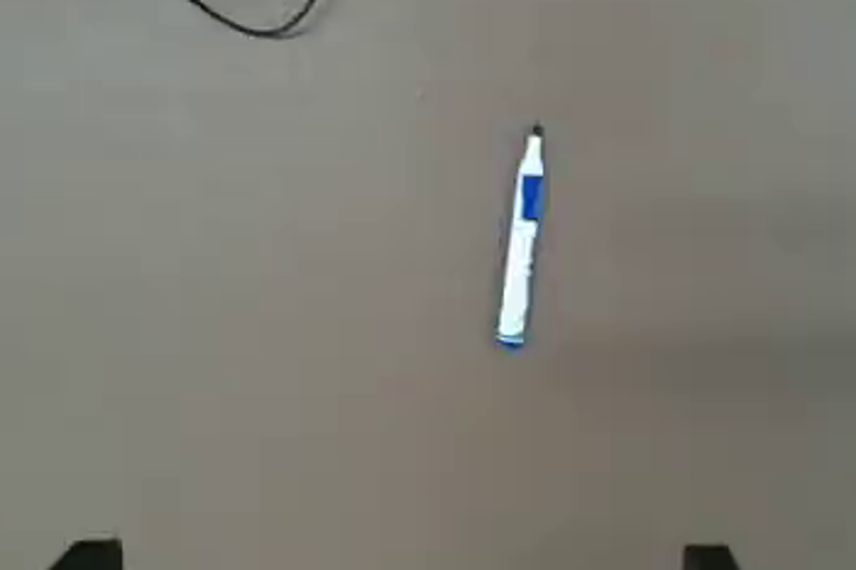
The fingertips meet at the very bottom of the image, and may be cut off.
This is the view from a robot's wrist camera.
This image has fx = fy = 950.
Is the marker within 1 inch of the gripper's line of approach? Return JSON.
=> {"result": false}
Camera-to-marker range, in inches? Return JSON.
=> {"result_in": 23}
